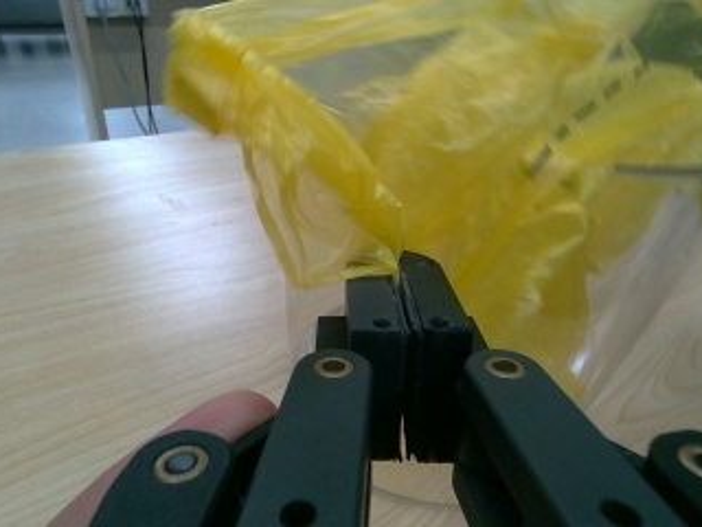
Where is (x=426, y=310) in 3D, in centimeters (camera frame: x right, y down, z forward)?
(1.3, 0.8, 8.4)

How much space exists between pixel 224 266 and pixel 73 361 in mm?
110

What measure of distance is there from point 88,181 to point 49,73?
3086 mm

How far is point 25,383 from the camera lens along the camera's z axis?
0.229 meters

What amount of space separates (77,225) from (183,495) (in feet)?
1.160

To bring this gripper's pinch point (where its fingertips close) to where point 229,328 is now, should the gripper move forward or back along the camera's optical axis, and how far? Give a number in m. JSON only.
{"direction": "forward", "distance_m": 0.161}

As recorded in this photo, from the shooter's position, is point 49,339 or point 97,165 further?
point 97,165

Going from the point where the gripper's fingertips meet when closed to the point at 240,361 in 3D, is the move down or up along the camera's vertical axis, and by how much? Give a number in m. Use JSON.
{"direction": "down", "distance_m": 0.046}

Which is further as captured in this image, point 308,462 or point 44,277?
point 44,277

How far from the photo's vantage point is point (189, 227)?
14.15 inches

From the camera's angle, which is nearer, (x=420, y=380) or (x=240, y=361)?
(x=420, y=380)

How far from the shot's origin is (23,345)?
24.8 centimetres

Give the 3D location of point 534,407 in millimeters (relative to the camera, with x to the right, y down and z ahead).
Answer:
(24, 19, 63)

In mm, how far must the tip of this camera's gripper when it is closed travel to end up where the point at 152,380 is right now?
175

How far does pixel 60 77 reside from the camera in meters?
2.760

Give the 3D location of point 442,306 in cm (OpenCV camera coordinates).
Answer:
(1.6, 0.8, 8.5)

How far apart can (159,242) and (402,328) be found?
0.297 metres

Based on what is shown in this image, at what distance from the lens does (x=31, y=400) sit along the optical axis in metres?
0.221

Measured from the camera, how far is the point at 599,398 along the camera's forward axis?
0.256m

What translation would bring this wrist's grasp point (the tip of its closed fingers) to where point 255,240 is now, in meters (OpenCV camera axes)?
(-0.080, -0.024, 0.241)

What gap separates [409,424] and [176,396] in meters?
0.181

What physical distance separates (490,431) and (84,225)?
361 millimetres

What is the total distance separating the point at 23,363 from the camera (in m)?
0.239

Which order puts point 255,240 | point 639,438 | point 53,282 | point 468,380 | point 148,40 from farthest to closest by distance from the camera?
point 148,40
point 255,240
point 53,282
point 639,438
point 468,380

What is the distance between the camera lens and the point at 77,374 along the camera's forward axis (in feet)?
0.775

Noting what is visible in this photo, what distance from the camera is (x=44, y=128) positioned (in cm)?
213.6

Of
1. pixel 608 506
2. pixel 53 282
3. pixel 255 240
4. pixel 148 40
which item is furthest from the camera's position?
pixel 148 40
